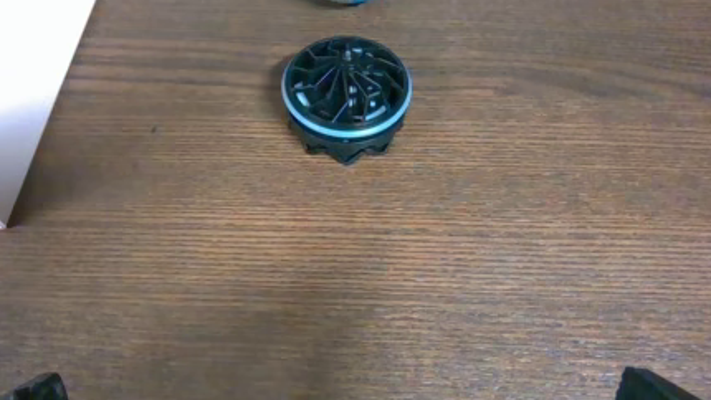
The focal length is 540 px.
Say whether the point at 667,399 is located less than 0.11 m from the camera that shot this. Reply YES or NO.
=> YES
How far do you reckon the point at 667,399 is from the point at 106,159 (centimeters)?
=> Approximately 21.3 cm.
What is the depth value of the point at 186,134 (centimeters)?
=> It's 23.1 cm away.
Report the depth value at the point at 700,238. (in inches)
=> Close to 8.6 in.
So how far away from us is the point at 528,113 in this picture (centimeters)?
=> 24.6 cm or so.
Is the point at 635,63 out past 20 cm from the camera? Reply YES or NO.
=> YES
